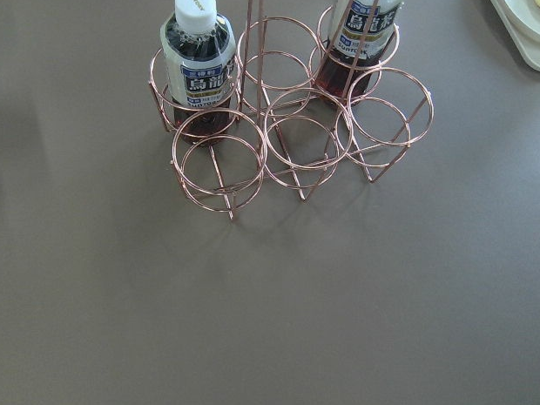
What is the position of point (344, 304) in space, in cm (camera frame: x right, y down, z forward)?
(8.3, 11.3, 45.0)

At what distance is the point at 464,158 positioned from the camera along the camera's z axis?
517 mm

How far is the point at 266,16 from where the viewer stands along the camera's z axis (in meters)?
0.55

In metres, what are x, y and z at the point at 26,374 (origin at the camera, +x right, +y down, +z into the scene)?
(-0.246, 0.173, 0.404)

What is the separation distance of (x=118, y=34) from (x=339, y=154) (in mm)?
327

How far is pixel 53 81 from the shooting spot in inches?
19.80

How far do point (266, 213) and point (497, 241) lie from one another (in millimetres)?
280

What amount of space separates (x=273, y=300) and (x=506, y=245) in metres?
0.29

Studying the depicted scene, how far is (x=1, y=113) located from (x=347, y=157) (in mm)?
422

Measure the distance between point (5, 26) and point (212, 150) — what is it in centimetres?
31.9

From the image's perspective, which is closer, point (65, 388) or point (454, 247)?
point (65, 388)

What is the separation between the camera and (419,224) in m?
0.48

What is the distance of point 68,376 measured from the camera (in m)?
0.41

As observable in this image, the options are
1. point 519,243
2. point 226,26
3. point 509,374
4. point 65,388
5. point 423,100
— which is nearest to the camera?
point 226,26

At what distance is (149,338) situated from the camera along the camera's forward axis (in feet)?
1.39

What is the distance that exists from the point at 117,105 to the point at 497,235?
490 mm

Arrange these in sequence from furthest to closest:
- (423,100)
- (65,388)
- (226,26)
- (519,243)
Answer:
(423,100) → (519,243) → (65,388) → (226,26)

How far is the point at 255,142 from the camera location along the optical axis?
500 millimetres

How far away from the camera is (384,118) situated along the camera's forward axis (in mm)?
525

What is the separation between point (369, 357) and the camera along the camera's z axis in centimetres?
43.5

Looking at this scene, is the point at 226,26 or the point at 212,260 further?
the point at 212,260

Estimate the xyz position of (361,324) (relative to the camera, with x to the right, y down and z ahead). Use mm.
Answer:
(101, 134, 445)

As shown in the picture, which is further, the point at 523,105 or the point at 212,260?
the point at 523,105
